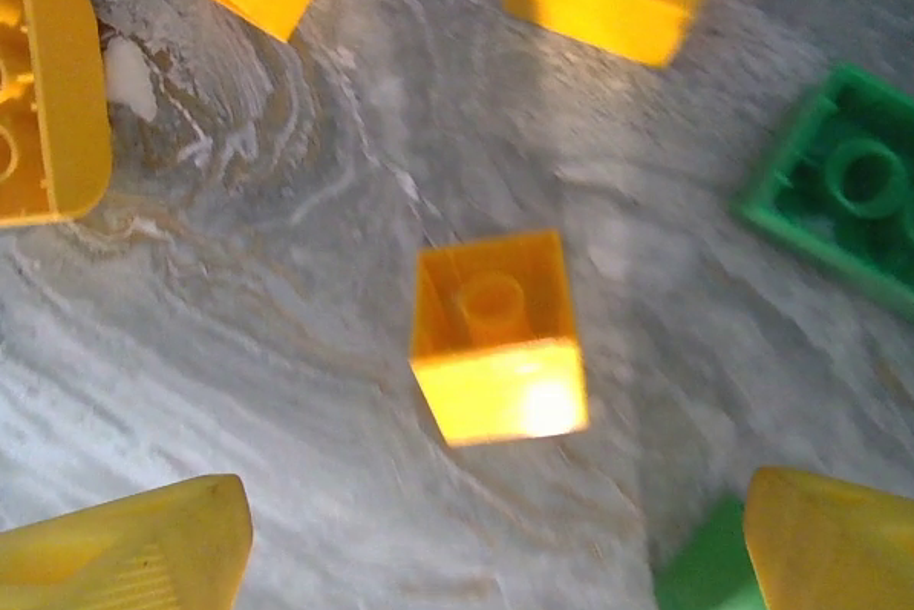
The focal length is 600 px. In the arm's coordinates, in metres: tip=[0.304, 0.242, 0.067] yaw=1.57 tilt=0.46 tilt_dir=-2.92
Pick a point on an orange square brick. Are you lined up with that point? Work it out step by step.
Orange square brick: at (498, 336)
Going straight down, the gripper lands at: (513, 446)
Error right in the picture ≈ -0.002 m
Error up in the picture ≈ 0.024 m
Picture right, in the arm's axes = (cos(yaw), sin(yaw)) = (cos(1.57), sin(1.57)) = (0.001, 1.000)
Picture up, in the arm's axes = (-sin(yaw), cos(yaw)) = (-1.000, 0.001)
Move = error right · picture right + error up · picture up = -0.002 · (0.001, 1.000) + 0.024 · (-1.000, 0.001) = (-0.024, -0.002) m
New position = tip + move = (0.304, 0.242) + (-0.024, -0.002) = (0.280, 0.240) m
Distance to move = √((-0.024)² + (-0.002)²) = 0.024 m
Lined up (within 0.02 m)? 0.024 ≥ 0.02, so no
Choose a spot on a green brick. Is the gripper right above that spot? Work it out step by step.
Green brick: at (881, 198)
Going straight down, the gripper lands at: (513, 446)
Error right in the picture ≈ 0.071 m
Error up in the picture ≈ 0.049 m
Picture right, in the arm's axes = (cos(yaw), sin(yaw)) = (cos(1.57), sin(1.57)) = (0.001, 1.000)
Picture up, in the arm's axes = (-sin(yaw), cos(yaw)) = (-1.000, 0.001)
Move = error right · picture right + error up · picture up = 0.071 · (0.001, 1.000) + 0.049 · (-1.000, 0.001) = (-0.049, 0.071) m
New position = tip + move = (0.304, 0.242) + (-0.049, 0.071) = (0.255, 0.313) m
Distance to move = √((-0.049)² + 0.071²) = 0.086 m
Lined up (within 0.02 m)? 0.086 ≥ 0.02, so no
